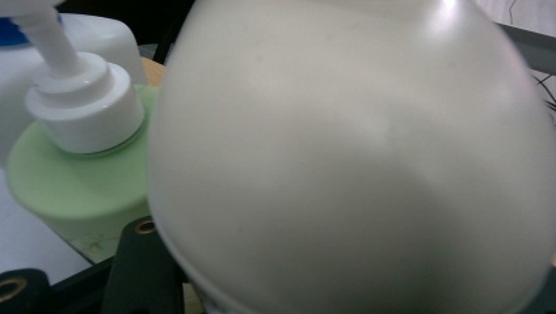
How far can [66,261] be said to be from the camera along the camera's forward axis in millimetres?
269

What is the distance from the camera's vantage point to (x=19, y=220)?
29.4cm
